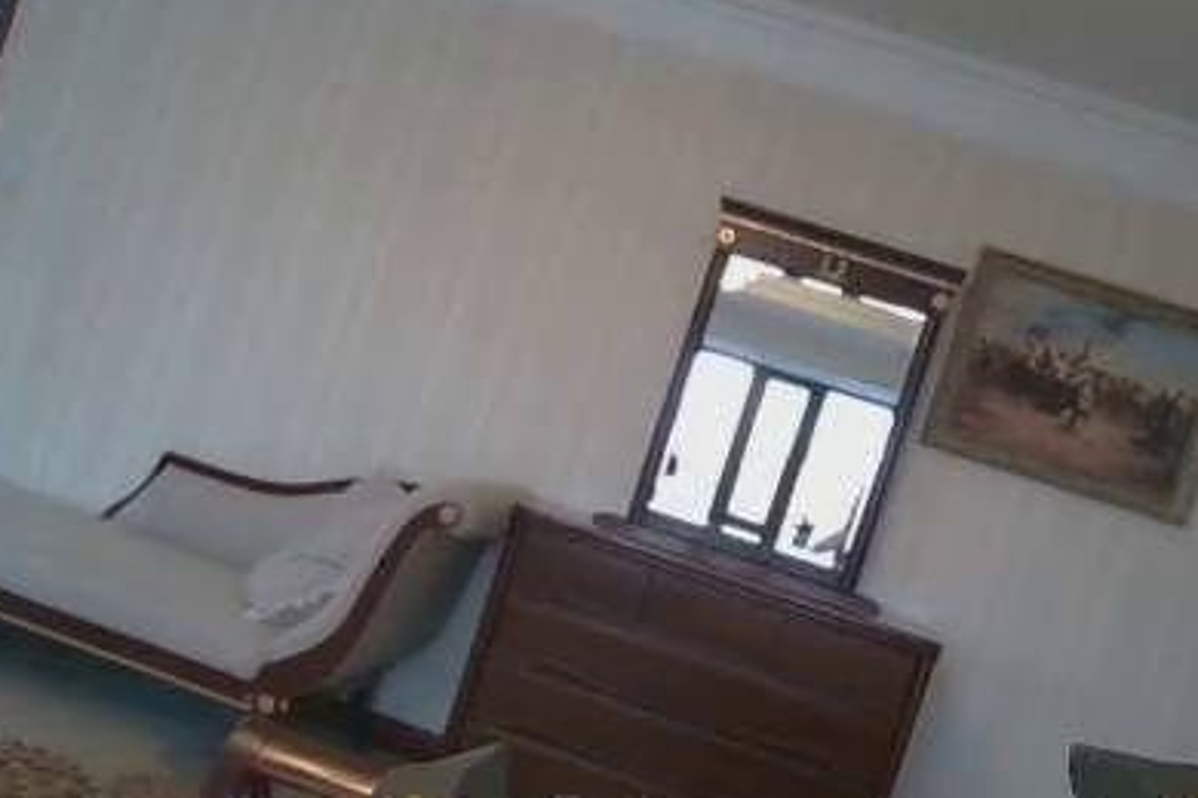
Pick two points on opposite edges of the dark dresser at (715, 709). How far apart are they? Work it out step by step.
True size ≈ 111.5 cm
Opposite edges: (480, 638), (898, 765)
Size in pixels = √((898 - 480)² + (765 - 638)²) = 437 px
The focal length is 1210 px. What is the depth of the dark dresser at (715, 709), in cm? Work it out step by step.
Distance from the camera = focal length · true size / size in pixels = 1210 · 111.5 / 437 = 308.7 cm
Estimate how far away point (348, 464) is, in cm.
363.2
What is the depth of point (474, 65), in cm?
360.6
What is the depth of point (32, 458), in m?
3.70
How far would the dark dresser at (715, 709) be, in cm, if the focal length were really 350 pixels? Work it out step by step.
Distance from the camera = focal length · true size / size in pixels = 350 · 111.5 / 437 = 89.3 cm
